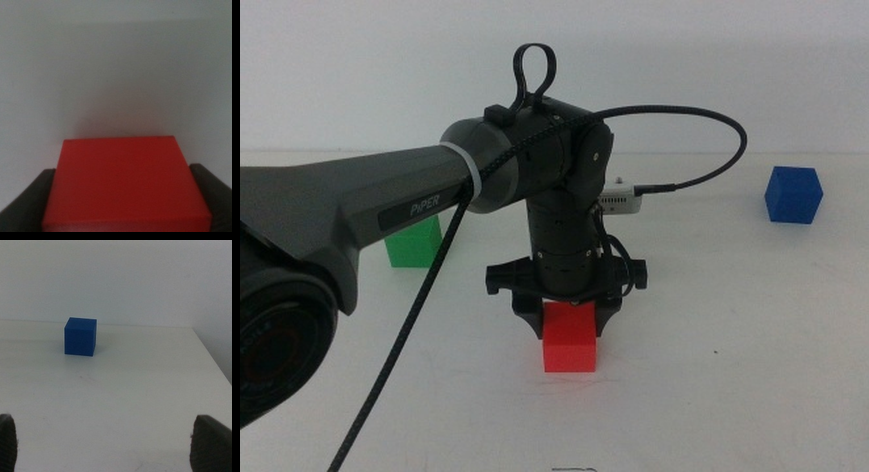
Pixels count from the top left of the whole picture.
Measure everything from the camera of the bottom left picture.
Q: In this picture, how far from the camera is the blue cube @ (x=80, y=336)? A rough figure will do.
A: Roughly 19 in from the viewpoint.
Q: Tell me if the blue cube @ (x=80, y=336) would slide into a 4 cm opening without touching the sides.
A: No.
